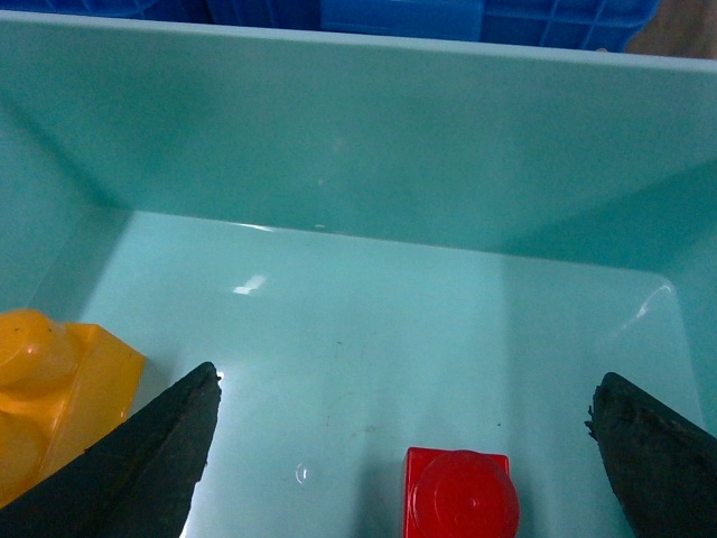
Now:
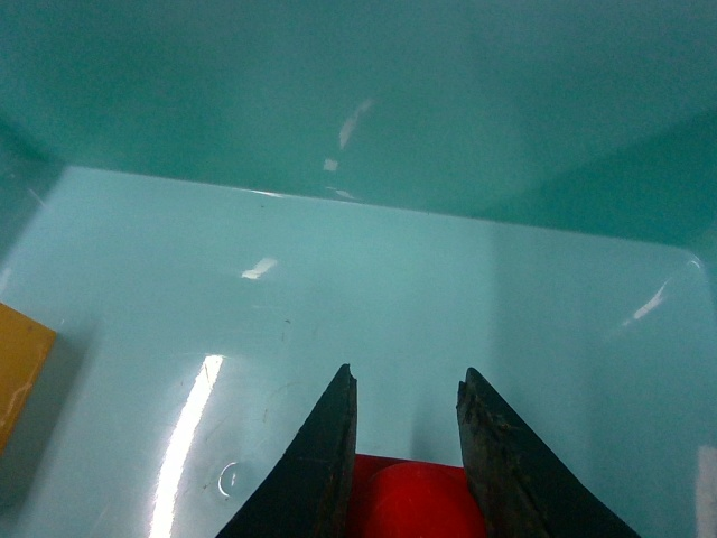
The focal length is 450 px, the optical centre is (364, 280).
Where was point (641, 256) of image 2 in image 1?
[625, 279]
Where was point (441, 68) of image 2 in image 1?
[467, 142]
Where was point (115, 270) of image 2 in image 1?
[187, 302]
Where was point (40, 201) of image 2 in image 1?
[114, 242]
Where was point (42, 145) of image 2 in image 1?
[115, 194]
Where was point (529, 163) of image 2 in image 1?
[533, 208]
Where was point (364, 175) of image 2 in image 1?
[397, 218]
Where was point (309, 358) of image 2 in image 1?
[360, 371]
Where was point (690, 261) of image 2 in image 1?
[663, 284]
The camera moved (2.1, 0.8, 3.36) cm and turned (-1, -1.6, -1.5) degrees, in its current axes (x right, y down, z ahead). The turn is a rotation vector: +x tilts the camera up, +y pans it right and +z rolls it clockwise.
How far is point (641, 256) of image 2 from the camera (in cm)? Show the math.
In image 1: (625, 279)
Lens distortion: small
Corrected for the turn = (625, 279) rotated by (1, 1.6, 1.5) degrees = (642, 278)
Disparity in y = 278 - 256 = 22 px
Pixels from centre = 278 - 280 = -2 px
Depth = (focal length · move down - pixels from centre · move ahead) / disparity = (450 · 0.8 - (-2) · 3.36) / 22 = (360 - (-6.72)) / 22 = 366.72 / 22 = 16.7 cm
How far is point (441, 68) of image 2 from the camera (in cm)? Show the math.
In image 1: (467, 142)
Lens distortion: small
Corrected for the turn = (467, 142) rotated by (1, 1.6, 1.5) degrees = (485, 135)
Disparity in y = 135 - 68 = 67 px
Pixels from centre = 135 - 280 = -145 px
Depth = (focal length · move down - pixels from centre · move ahead) / disparity = (450 · 0.8 - (-145) · 3.36) / 67 = (360 - (-487.2)) / 67 = 847.2 / 67 = 12.6 cm
